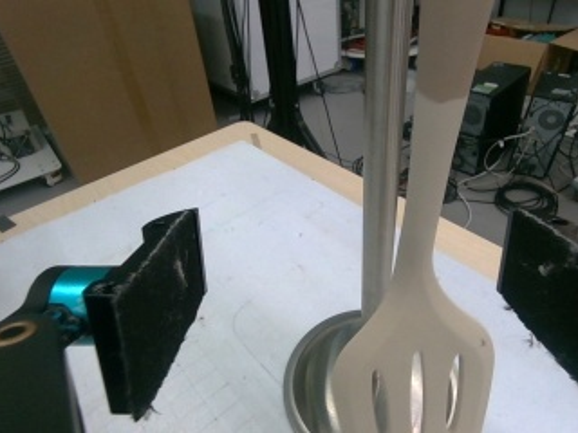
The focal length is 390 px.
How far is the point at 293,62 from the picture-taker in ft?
4.644

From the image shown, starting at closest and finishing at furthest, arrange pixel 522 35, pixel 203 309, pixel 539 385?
pixel 539 385 → pixel 203 309 → pixel 522 35

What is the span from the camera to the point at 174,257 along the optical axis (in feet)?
0.285

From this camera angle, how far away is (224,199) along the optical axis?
56.6 cm

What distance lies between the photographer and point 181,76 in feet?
6.187

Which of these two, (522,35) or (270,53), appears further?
(522,35)

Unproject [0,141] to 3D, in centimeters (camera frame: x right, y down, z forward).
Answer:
(-140.3, -36.7, 198.4)

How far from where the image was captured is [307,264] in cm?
44.4

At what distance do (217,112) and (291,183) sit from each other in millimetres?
1917

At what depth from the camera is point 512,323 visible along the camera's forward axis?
35.2cm

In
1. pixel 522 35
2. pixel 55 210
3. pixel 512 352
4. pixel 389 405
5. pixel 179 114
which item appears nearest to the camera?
pixel 389 405

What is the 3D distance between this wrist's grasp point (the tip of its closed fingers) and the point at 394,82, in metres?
0.082

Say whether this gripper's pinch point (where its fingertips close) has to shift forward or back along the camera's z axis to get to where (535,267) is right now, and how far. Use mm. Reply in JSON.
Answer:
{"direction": "back", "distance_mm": 29}

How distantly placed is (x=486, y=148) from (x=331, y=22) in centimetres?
133.9

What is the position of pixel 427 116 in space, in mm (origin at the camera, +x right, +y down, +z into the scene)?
(38, -28, 106)

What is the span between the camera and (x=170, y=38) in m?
1.782

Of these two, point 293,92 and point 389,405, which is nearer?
point 389,405

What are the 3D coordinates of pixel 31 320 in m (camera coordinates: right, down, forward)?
(-0.040, 0.016, 0.063)

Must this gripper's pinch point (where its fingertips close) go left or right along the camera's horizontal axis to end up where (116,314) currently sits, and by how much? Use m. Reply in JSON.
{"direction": "left", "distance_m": 0.043}

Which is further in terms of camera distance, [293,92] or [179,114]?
[179,114]

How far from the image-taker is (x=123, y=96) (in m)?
1.803

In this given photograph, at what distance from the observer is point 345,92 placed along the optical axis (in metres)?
2.489

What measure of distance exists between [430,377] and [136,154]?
2000mm

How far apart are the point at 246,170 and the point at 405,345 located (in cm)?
49.9

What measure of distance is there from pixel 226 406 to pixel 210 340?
0.070m

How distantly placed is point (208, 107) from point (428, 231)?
2031 mm

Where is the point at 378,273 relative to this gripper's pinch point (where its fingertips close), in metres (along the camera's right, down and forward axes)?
(0.038, 0.027, 0.120)
